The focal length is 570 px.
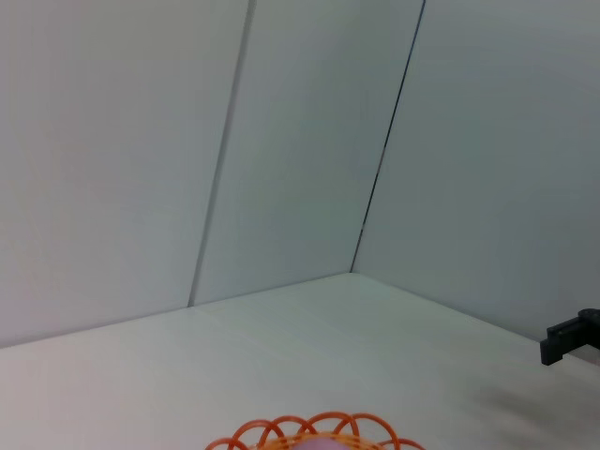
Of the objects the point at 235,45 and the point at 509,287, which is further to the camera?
the point at 509,287

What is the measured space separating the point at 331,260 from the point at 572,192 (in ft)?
1.101

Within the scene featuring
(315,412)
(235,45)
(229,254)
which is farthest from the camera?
(229,254)

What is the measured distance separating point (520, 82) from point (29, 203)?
62.6cm

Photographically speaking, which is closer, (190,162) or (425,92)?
(190,162)

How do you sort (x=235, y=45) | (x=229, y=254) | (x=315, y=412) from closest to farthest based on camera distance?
(x=315, y=412)
(x=235, y=45)
(x=229, y=254)

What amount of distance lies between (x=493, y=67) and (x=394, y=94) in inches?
5.39

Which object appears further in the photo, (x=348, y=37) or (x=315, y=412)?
(x=348, y=37)

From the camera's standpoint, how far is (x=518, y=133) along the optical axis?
77.3cm

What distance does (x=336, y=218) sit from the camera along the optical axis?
0.819m

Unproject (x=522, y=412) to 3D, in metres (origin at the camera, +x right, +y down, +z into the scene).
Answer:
(0.221, 0.178, 0.556)

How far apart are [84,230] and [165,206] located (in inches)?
3.30

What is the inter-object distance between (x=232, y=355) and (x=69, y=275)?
16.1 cm

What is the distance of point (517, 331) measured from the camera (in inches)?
31.44

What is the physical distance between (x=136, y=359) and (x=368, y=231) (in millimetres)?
496

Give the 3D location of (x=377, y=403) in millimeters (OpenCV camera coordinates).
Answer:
(74, 155, 505)

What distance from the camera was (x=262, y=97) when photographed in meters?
0.601

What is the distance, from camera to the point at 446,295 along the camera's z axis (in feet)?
2.773

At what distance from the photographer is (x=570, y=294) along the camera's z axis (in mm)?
760

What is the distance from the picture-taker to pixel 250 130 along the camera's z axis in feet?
1.984

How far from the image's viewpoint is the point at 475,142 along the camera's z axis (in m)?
0.803

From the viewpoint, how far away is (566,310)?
2.508 feet

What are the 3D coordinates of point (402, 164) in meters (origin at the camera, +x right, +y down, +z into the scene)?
(0.164, -0.095, 0.862)
